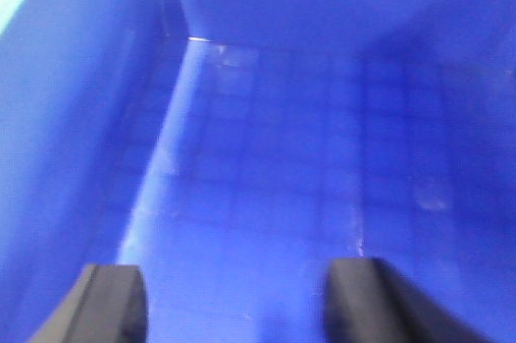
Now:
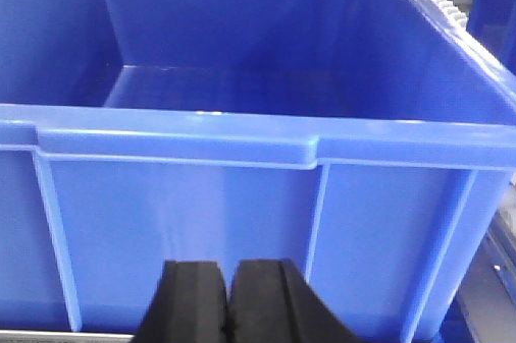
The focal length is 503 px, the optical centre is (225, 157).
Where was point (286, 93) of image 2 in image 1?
[443, 123]
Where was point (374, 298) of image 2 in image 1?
out of view
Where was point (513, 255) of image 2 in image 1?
out of view
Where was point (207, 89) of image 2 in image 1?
[318, 107]
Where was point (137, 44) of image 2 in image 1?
[212, 15]
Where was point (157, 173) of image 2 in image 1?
out of view
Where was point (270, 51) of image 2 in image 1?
[423, 36]
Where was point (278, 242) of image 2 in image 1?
out of view
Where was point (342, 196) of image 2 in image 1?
out of view
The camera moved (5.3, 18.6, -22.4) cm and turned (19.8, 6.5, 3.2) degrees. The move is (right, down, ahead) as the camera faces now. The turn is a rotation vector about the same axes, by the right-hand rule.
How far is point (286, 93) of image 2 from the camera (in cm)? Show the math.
In image 1: (443, 123)
Lens distortion: small
Corrected for the turn = (443, 123) rotated by (-19.8, -6.5, -3.2) degrees = (386, 288)
Shift in y = 288 - 93 = 195 px
Pixels from centre = 288 - 157 = 131 px
Depth = (focal length × move down - pixels from centre × move ahead) / shift = (503 × 18.6 - 131 × (-22.4)) / 195 = (9355.8 - (-2934.4)) / 195 = 12290.2 / 195 = 63.0 cm
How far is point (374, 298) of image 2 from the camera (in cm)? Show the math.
In image 1: out of view, so can't triangulate
Depth ≈ 28.9 cm
